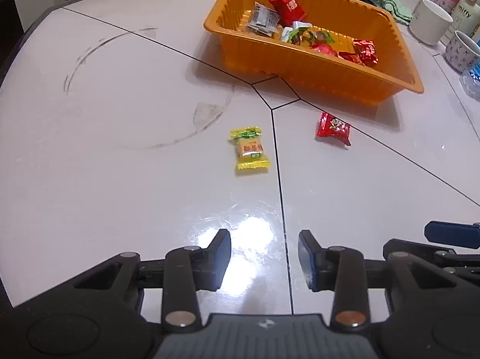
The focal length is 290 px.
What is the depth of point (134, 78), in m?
0.310
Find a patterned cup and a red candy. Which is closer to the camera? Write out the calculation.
Patterned cup: pixel (464, 51), depth ≈ 47.4 cm
Red candy: pixel (334, 128), depth ≈ 31.3 cm
Depths: 31.3 < 47.4
Closer to the camera: red candy
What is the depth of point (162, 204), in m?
0.244
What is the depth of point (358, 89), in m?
0.351
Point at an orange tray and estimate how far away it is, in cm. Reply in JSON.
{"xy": [375, 85], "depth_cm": 33.5}
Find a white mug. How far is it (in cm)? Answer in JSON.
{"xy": [431, 21], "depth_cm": 49.2}
